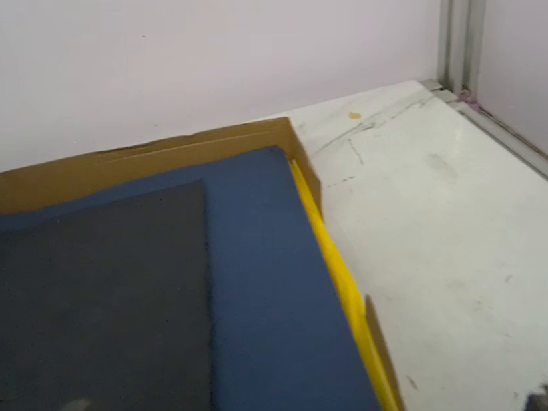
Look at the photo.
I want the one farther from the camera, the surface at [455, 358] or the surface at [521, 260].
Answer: the surface at [521, 260]
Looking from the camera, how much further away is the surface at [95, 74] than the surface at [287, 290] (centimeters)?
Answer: 18.4 centimetres
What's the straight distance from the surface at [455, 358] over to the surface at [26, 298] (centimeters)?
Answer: 20.7 centimetres
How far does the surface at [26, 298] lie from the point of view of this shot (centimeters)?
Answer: 23.0 centimetres
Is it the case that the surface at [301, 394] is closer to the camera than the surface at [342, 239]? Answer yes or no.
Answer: yes
